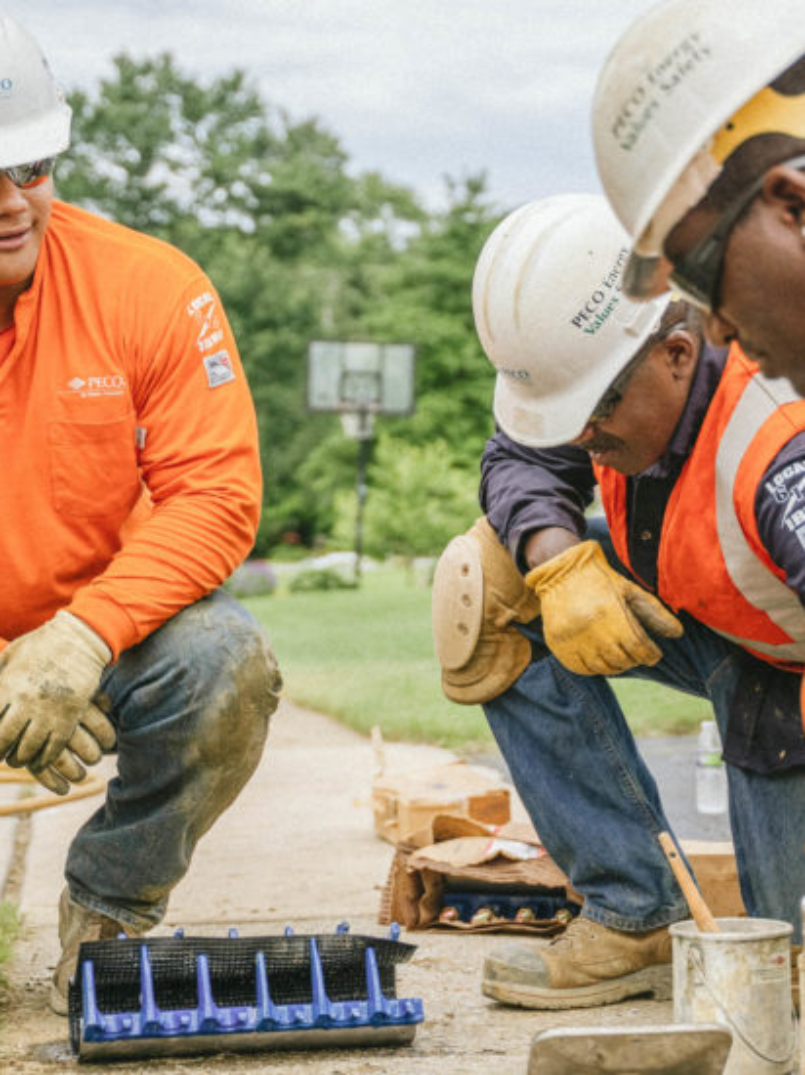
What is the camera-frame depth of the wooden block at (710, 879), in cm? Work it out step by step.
Edges: (705, 840), (728, 917)
True size across the line of sight: about 17.1 cm
Size in pixels = sqrt((728 - 705)^2 + (917 - 840)^2) = 80 px
Focal length: about 1710 px
Depth = focal length * true size / size in pixels = 1710 * 17.1 / 80 = 365.5 cm
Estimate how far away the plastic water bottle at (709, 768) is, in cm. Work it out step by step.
Edges: (708, 719), (712, 816)
True size across the line of sight: about 31.3 cm
Size in pixels = sqrt((712 - 708)^2 + (816 - 719)^2) = 97 px
Depth = focal length * true size / size in pixels = 1710 * 31.3 / 97 = 551.8 cm
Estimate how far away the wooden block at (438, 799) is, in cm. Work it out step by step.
Edges: (372, 812), (511, 792)
True size across the line of sight: about 38.8 cm
Size in pixels = sqrt((511 - 372)^2 + (812 - 792)^2) = 140 px
Depth = focal length * true size / size in pixels = 1710 * 38.8 / 140 = 473.9 cm
